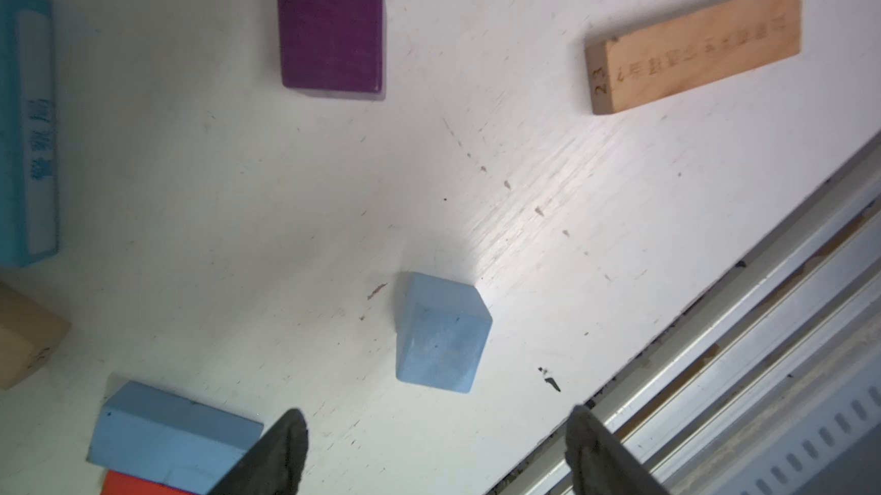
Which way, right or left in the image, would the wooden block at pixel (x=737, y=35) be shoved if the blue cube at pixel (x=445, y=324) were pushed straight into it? right
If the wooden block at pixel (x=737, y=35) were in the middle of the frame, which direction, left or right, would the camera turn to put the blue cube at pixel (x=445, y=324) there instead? left
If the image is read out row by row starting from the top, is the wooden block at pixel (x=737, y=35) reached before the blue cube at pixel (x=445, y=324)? yes
